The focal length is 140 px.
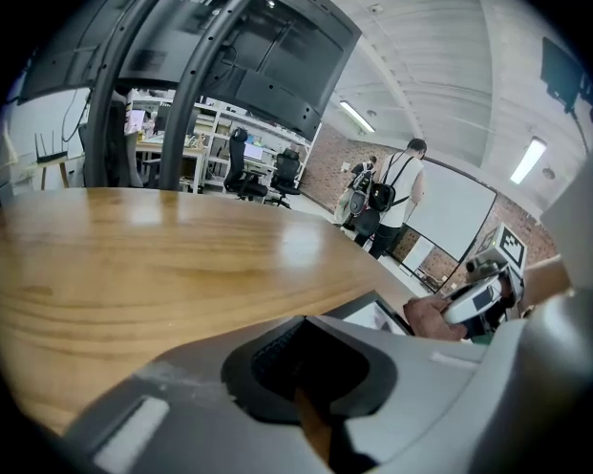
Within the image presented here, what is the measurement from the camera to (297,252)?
0.236 metres

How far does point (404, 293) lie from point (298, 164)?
2.968 metres

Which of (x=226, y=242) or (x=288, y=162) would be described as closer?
(x=226, y=242)

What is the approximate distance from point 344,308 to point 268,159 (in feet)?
11.363

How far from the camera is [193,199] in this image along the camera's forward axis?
0.887 ft

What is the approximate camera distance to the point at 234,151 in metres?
1.582

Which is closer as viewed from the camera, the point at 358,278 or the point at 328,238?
the point at 358,278

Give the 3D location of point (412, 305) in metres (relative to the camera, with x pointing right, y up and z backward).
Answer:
(0.152, -0.088, -0.147)

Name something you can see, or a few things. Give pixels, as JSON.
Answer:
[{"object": "person", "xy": [394, 200]}]

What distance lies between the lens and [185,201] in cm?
25.1

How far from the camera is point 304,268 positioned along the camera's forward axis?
20.6 centimetres

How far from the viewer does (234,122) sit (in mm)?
2337

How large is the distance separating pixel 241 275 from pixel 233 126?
3325mm

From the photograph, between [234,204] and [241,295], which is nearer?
[241,295]

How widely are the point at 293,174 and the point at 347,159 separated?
203.1cm

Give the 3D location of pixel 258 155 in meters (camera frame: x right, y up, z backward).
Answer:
(-0.692, 1.490, -2.399)

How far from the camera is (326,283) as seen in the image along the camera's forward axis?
0.193m

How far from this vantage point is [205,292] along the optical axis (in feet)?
0.379
